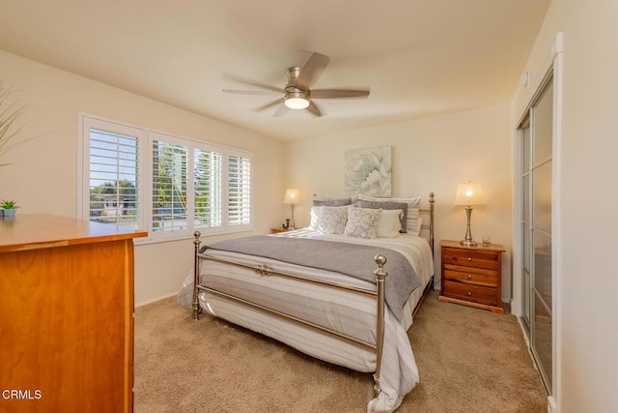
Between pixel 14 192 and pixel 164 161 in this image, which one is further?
pixel 164 161

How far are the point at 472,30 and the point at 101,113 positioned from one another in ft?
11.5

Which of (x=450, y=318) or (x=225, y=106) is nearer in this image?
(x=450, y=318)

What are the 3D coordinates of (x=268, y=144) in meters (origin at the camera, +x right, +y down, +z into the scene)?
(-0.75, -1.15, 4.83)

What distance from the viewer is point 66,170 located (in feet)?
8.23

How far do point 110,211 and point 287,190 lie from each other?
278cm

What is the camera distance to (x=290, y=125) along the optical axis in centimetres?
406

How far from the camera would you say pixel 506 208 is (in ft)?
10.5

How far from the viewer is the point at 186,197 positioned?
11.5ft

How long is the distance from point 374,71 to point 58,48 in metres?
2.69

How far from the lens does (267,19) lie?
177cm

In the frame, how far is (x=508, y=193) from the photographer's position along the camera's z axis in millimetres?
3184

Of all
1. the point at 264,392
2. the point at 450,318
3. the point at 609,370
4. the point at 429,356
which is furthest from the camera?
the point at 450,318

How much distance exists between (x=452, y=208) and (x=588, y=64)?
2.67 m

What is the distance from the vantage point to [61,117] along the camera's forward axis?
2477mm

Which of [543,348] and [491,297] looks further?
[491,297]

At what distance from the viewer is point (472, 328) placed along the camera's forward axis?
97.8 inches

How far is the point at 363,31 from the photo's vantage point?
188cm

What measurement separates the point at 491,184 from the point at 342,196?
208cm

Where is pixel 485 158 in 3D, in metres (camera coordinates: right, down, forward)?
(2.26, -0.62, 3.31)

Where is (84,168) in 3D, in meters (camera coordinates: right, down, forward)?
(-2.27, -0.38, 2.62)

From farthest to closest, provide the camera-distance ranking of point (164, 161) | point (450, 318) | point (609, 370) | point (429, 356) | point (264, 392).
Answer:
point (164, 161), point (450, 318), point (429, 356), point (264, 392), point (609, 370)

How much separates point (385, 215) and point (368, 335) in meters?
1.85
